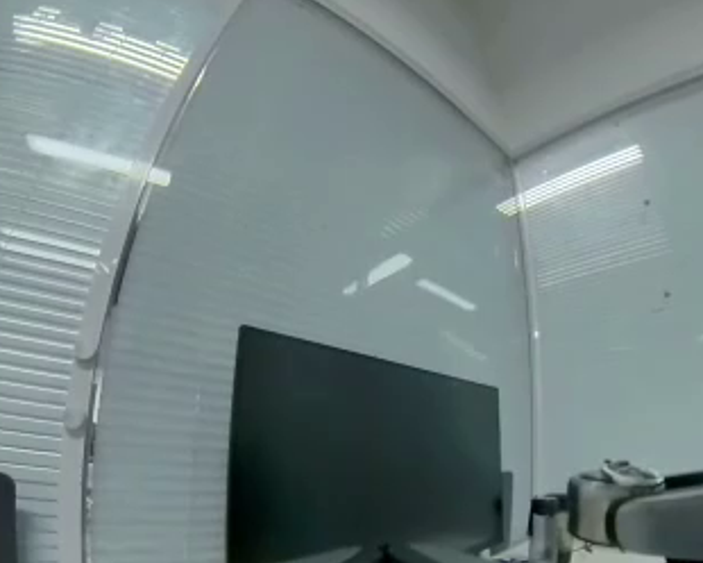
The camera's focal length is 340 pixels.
camera distance: pixel (563, 366) less than pixel (300, 432)? (yes/no) Answer: no
Estimate the real-world distance between pixel (300, 432) and pixel (563, 366). Measure in centimeters. Answer: 103.2 cm
How far away does pixel (366, 511) sit from the point where this was shot, in centimeters? Answer: 40.6 cm
